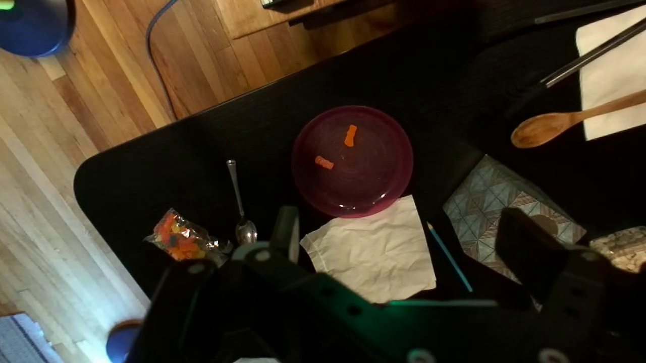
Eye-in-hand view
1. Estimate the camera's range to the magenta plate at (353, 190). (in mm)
603 mm
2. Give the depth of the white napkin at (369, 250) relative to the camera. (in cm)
64.8 cm
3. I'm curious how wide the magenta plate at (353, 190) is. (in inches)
7.3 in
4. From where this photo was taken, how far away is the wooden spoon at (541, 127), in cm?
54.8 cm
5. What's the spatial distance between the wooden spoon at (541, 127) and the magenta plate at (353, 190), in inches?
11.6 in
